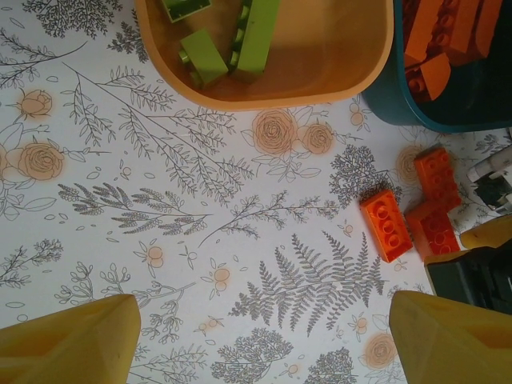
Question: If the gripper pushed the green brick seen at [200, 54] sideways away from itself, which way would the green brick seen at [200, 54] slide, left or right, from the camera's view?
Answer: left

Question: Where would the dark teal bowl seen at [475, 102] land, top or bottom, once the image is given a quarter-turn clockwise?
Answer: bottom

